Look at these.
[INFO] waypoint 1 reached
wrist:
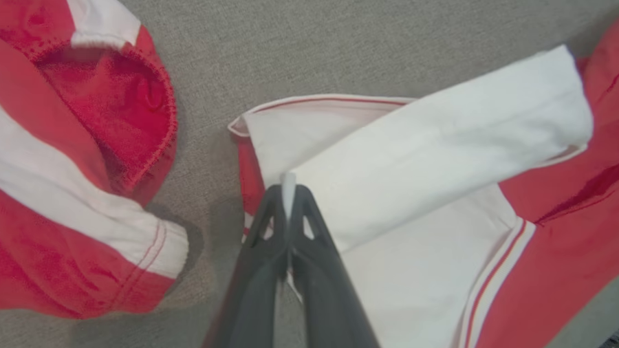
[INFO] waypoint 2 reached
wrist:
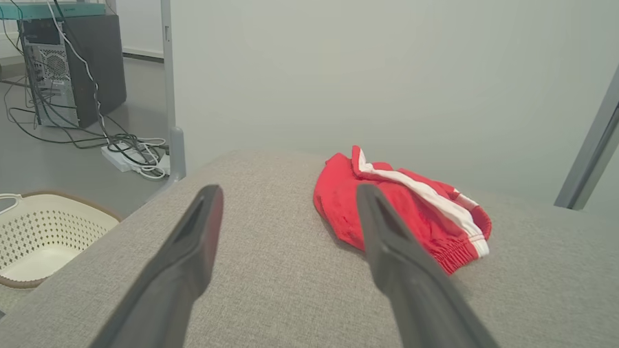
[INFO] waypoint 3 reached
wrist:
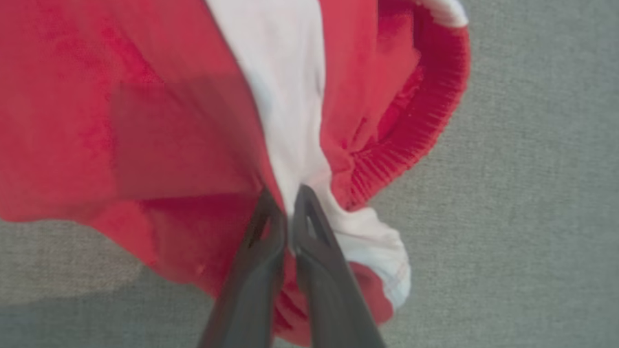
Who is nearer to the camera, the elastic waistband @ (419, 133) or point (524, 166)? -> the elastic waistband @ (419, 133)
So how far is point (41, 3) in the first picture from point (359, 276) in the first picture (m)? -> roughly 0.204 m
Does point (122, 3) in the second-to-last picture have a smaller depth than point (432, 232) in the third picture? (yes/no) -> no
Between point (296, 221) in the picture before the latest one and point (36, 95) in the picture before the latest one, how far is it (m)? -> roughly 1.639 m
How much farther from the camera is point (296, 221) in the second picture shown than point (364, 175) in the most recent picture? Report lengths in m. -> 0.258 m
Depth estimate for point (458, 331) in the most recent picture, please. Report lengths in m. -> roughly 0.163 m
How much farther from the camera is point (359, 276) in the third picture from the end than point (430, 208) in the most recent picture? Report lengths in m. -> 0.040 m
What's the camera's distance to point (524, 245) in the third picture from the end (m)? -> roughly 0.217 m
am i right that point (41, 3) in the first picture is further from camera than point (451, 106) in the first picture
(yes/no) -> yes
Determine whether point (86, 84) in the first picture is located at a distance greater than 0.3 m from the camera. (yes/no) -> no
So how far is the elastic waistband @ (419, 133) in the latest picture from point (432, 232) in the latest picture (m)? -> roughly 0.055 m
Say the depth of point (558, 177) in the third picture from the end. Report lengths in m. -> roughly 0.234 m
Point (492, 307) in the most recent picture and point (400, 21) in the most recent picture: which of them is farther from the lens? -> point (492, 307) in the most recent picture
